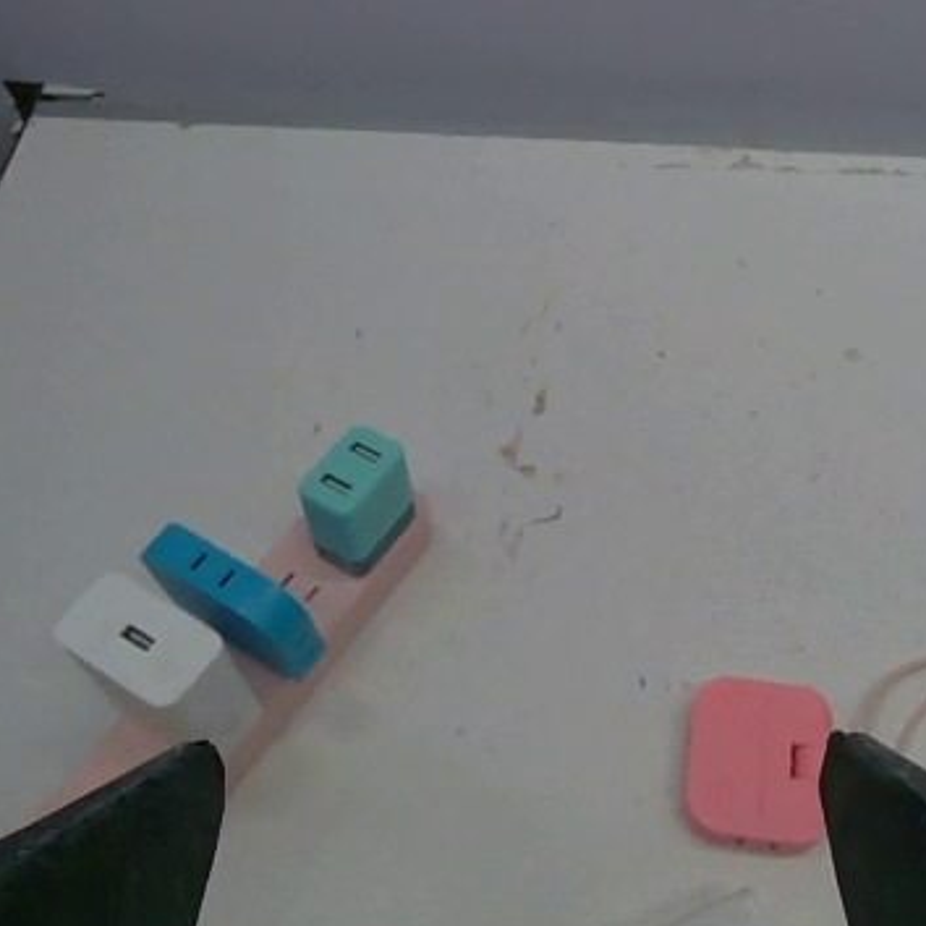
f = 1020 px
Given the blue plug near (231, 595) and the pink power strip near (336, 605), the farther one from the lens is the pink power strip.
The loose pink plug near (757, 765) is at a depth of 0.390 meters.
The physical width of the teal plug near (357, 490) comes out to 0.051 meters.
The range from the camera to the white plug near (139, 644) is 0.335 meters.
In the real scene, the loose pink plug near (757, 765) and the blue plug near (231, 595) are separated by 0.202 meters, point to point.
